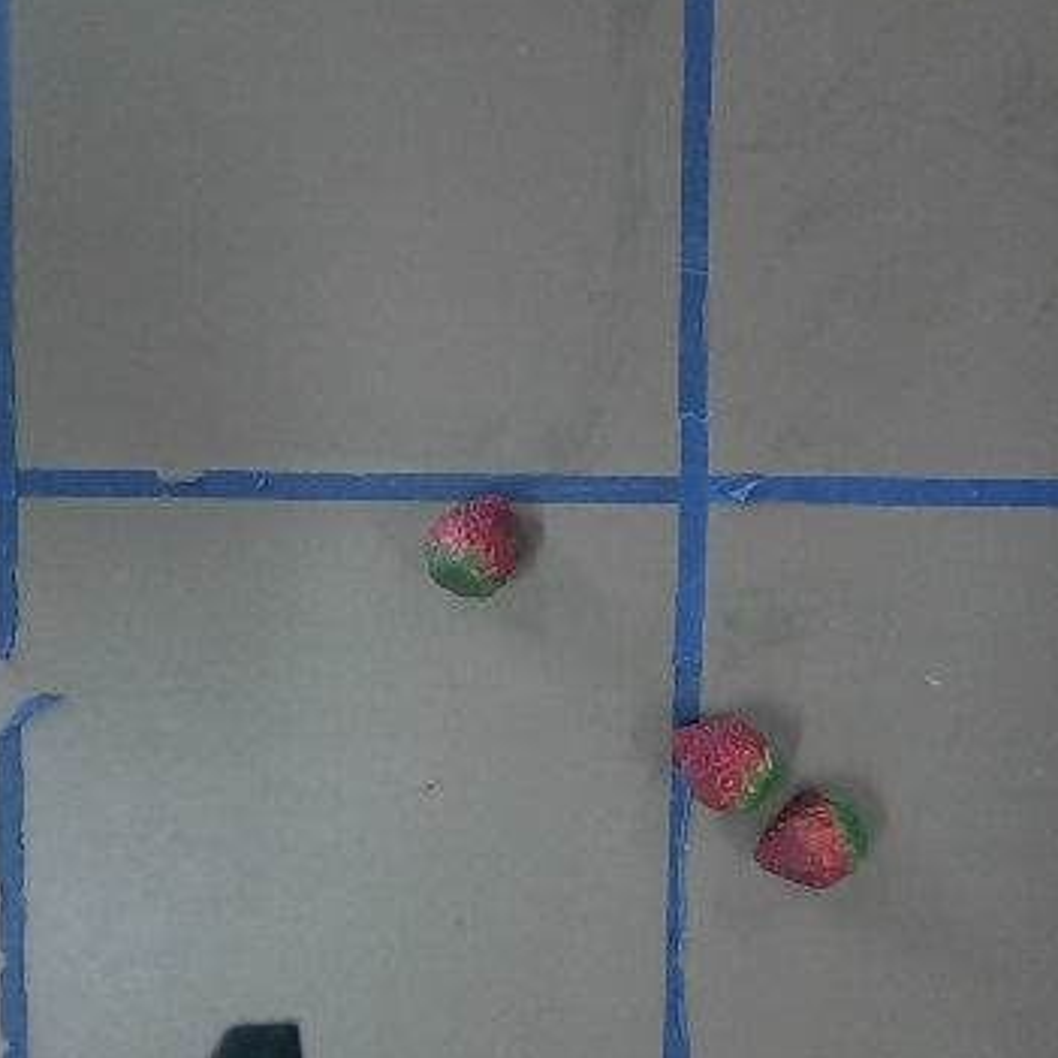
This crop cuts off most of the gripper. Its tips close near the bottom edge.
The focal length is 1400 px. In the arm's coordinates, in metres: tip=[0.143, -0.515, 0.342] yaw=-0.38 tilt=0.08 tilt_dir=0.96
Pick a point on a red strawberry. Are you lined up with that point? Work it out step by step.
Red strawberry: pixel (815, 839)
Spot straight below the gripper: (644, 678)
Offset right in the image ≈ 0.056 m
Offset up in the image ≈ -0.053 m
Image right, in the arm's axes = (cos(yaw), sin(yaw)) = (cos(-0.38), sin(-0.38)) = (0.929, -0.371)
Image up, in the arm's axes = (-sin(yaw), cos(yaw)) = (0.371, 0.929)
Move = offset right * image right + offset up * image up = 0.056 * (0.929, -0.371) + (-0.053) * (0.371, 0.929) = (0.032, -0.070) m
Goal = tip + move = (0.143, -0.515) + (0.032, -0.070) = (0.175, -0.585) m
Distance to move = sqrt(0.032^2 + (-0.070)^2) = 0.077 m
Lined up (within 0.02 m)? 0.077 >= 0.02, so no
